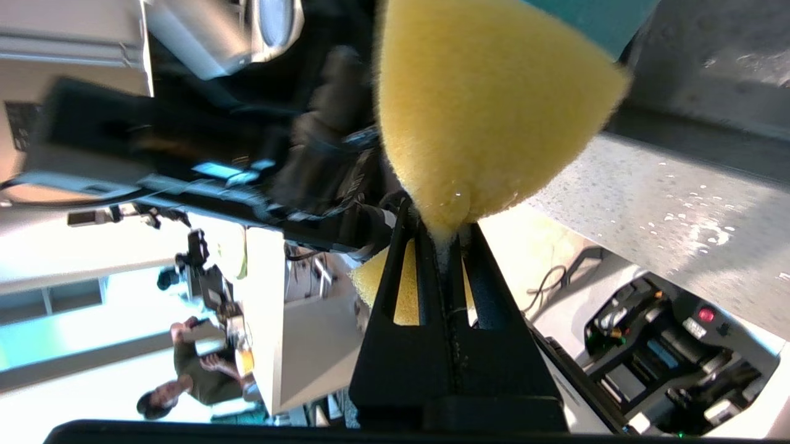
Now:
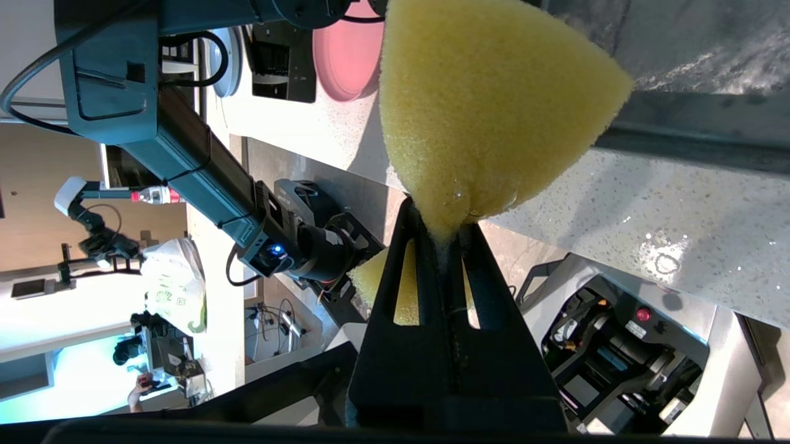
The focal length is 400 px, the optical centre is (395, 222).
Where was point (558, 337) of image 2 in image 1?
[604, 322]
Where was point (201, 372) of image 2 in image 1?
[240, 314]
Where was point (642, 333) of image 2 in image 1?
[701, 332]
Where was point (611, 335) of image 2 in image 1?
[663, 328]
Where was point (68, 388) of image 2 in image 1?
[118, 308]
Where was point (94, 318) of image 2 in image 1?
[140, 250]
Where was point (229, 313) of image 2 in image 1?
[270, 266]
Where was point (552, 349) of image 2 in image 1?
[595, 334]
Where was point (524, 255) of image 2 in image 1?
[574, 232]
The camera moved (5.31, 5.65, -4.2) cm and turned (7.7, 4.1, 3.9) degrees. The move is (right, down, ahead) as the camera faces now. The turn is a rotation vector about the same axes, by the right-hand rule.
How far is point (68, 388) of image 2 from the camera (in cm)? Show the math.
Match in image 1: (118, 308)
Lens distortion: small
Without the rotation = (118, 308) rotated by (-7.7, -4.1, -3.9) degrees = (69, 395)
Shift in y = 395 − 388 = 7 px, too small to triangulate
Depth ≈ 408.7 cm
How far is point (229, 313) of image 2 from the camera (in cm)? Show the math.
Match in image 1: (270, 266)
Lens distortion: small
Without the rotation = (270, 266) rotated by (-7.7, -4.1, -3.9) degrees = (239, 333)
Shift in y = 333 − 313 = 20 px
Pixels from centre = 333 − 222 = 111 px
Depth = (focal length × move down − pixels from centre × move ahead) / shift = (400 × 5.65 − 111 × (-4.2)) / 20 = (2260 − (-466.2)) / 20 = 2726.2 / 20 = 136.3 cm
